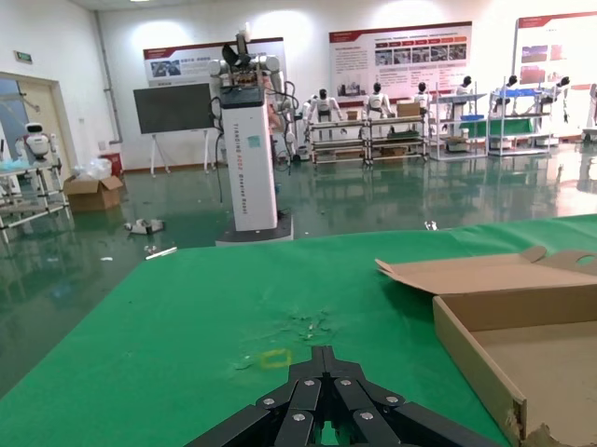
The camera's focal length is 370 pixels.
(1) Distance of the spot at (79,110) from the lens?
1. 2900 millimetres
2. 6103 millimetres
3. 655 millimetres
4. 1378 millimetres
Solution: 2.
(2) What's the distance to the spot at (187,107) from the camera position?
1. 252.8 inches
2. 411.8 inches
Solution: 1.
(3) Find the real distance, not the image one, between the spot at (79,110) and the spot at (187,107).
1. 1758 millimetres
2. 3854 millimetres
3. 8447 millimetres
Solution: 1.
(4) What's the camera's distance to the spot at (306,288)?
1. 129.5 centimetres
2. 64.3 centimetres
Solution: 2.
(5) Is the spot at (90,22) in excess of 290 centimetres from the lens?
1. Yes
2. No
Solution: 1.
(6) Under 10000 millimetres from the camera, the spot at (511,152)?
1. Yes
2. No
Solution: 1.
